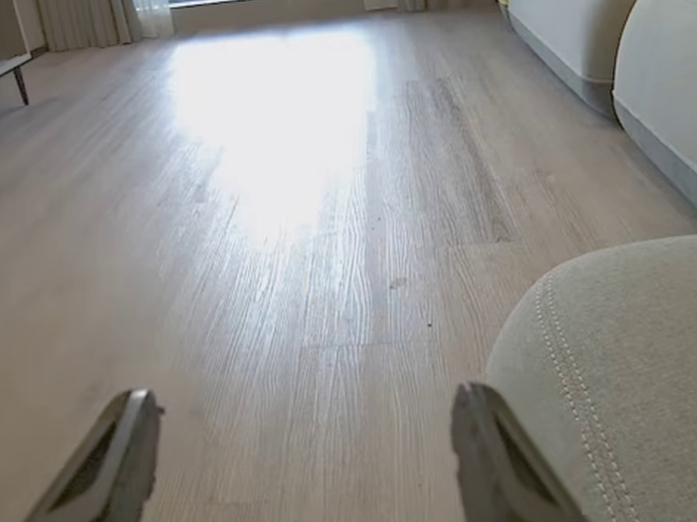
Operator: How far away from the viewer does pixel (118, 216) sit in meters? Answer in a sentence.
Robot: It's roughly 1.48 meters from the lens.
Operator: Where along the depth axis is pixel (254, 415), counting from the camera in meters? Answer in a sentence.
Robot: I'd say 0.88 meters.
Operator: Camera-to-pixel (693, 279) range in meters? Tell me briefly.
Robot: Somewhere near 0.41 meters.
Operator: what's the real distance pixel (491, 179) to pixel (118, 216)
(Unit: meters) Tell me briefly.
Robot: Just about 0.76 meters.
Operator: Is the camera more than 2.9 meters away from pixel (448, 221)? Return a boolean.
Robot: false
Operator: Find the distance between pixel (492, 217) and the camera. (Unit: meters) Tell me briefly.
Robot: About 1.32 meters from the camera.
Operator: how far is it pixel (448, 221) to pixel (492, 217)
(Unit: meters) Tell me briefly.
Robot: About 0.08 meters.
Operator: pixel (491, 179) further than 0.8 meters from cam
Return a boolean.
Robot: true
